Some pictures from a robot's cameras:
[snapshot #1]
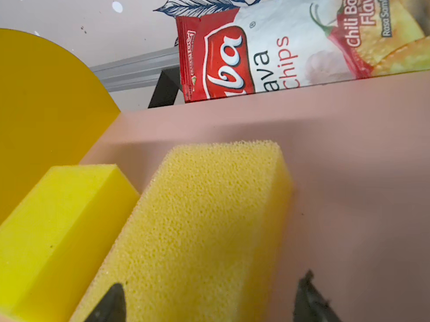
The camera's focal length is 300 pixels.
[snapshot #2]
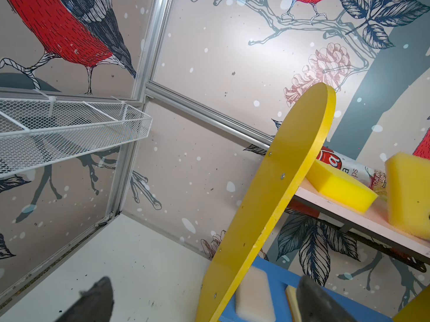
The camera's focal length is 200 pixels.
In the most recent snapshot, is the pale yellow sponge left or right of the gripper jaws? Right
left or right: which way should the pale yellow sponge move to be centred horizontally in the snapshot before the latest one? Right
